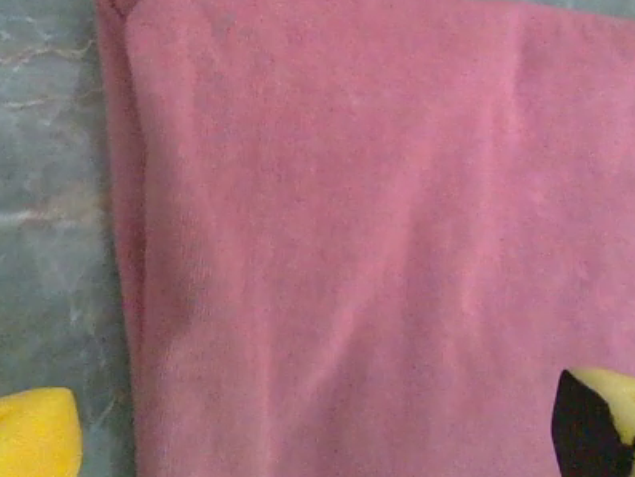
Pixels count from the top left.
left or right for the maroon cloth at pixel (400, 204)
right
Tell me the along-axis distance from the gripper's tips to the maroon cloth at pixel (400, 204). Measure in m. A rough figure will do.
0.06
